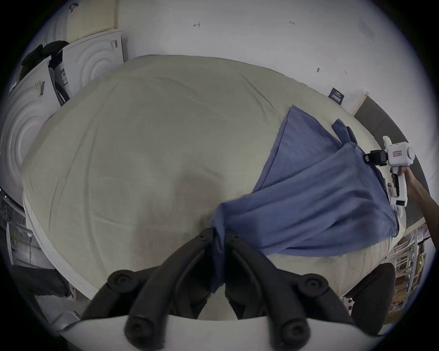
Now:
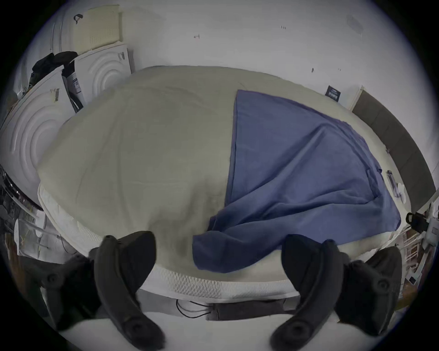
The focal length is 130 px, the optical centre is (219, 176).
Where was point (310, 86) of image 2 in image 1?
[314, 87]
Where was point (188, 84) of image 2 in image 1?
[181, 75]
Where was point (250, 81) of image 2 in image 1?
[252, 75]
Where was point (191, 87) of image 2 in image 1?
[182, 78]
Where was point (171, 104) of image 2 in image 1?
[155, 100]
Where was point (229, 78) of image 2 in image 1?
[228, 70]
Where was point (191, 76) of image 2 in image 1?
[185, 65]
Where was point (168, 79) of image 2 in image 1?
[159, 69]
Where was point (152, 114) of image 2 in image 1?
[131, 113]
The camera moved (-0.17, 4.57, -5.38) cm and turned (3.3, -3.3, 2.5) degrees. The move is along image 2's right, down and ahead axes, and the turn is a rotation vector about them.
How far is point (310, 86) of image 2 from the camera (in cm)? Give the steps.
Same point in image 1: (314, 87)
Lens distortion: too large to triangulate
Estimated depth: about 77.6 cm
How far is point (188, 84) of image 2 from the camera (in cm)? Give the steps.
Same point in image 1: (181, 75)
Lens distortion: too large to triangulate
Estimated depth: about 39.2 cm
